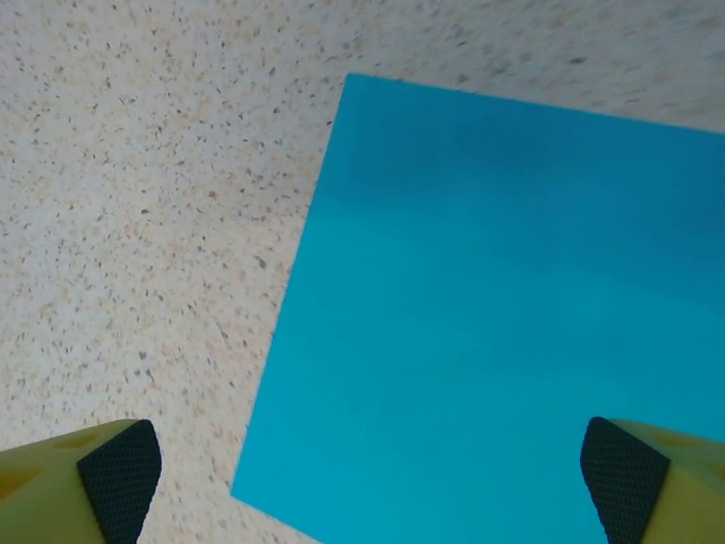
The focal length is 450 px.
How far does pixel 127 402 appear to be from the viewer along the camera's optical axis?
0.215 meters

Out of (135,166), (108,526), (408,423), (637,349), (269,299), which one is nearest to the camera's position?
(108,526)

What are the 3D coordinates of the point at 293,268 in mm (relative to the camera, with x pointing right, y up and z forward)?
(-30, 4, 190)

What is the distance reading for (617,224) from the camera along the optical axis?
153 millimetres

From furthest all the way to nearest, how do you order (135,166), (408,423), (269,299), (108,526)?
(135,166), (269,299), (408,423), (108,526)

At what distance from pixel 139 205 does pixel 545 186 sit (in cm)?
18.5

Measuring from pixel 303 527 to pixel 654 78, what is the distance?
216mm

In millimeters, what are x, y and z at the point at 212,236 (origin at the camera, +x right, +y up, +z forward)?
(-70, 18, 203)

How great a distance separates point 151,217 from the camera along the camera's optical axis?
214mm

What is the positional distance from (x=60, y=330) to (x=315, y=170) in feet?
0.530

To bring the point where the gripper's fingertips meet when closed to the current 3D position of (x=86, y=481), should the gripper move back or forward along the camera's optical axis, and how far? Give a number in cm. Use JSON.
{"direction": "back", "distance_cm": 2.2}

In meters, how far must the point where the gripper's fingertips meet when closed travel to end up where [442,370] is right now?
0.082

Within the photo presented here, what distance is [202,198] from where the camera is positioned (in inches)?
8.09

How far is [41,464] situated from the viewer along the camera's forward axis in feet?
0.230

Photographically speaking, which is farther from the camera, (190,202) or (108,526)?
(190,202)

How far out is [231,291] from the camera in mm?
199

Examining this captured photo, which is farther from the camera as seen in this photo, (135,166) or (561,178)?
(135,166)

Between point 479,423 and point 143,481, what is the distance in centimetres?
11.7

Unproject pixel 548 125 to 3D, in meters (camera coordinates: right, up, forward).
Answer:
(0.067, 0.055, 0.161)

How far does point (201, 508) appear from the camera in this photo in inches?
7.88

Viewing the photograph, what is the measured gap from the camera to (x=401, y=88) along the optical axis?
0.178m

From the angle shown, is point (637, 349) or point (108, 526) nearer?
point (108, 526)

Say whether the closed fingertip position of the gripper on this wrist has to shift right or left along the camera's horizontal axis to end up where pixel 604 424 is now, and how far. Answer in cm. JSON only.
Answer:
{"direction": "right", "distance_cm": 4.5}

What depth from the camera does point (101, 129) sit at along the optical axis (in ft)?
0.743

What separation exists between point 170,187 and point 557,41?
177mm

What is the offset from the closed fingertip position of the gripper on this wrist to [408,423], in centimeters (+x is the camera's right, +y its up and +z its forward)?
(1.6, -2.3, 8.0)

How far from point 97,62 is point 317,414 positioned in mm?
211
